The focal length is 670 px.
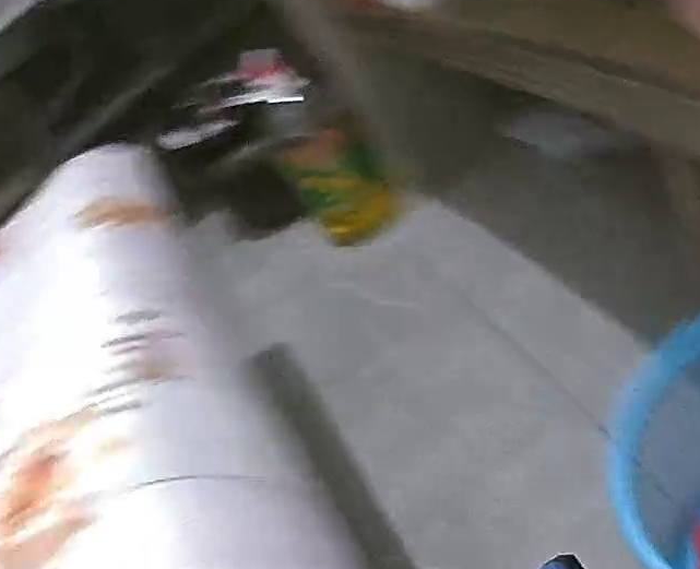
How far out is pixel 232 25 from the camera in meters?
1.465

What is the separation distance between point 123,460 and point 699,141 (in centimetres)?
45.1

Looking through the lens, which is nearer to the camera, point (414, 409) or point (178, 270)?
point (178, 270)

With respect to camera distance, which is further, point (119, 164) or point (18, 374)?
point (119, 164)

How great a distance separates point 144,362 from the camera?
0.349 m

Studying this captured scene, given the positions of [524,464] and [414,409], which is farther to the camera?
[414,409]

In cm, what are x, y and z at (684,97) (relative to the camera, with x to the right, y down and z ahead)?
(25.3, -14.7, 45.1)

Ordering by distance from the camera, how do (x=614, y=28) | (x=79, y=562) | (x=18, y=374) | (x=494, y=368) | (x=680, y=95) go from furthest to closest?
1. (x=494, y=368)
2. (x=614, y=28)
3. (x=680, y=95)
4. (x=18, y=374)
5. (x=79, y=562)

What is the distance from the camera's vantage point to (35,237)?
605 mm

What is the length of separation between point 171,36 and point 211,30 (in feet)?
0.304

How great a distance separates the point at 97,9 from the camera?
129.4 cm

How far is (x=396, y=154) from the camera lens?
45.00 inches

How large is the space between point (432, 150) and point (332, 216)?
21.3 centimetres

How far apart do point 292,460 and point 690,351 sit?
1.094ft

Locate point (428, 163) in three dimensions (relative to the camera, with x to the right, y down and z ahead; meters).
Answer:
(0.140, -0.215, 1.170)

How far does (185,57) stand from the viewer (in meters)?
1.432

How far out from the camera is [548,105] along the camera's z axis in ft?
3.758

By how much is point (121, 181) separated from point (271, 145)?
18.68 inches

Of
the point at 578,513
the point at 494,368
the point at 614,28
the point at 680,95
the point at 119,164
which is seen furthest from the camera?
the point at 494,368

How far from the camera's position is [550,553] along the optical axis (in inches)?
24.67

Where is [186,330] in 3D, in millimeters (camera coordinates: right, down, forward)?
(-99, 27, 400)

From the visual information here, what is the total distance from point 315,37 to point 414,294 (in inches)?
17.47

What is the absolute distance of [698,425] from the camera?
0.489 meters
